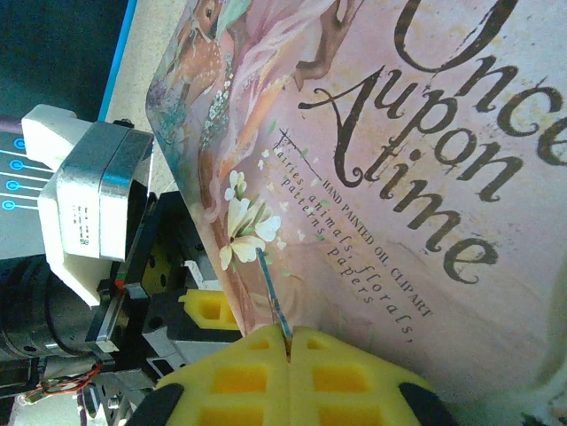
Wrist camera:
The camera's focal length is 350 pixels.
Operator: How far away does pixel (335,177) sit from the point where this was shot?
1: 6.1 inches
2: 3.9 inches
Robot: 2: 3.9 inches
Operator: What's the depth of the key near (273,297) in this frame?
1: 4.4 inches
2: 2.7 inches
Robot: 1: 4.4 inches
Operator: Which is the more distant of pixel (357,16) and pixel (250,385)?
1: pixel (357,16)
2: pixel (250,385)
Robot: 1: pixel (357,16)
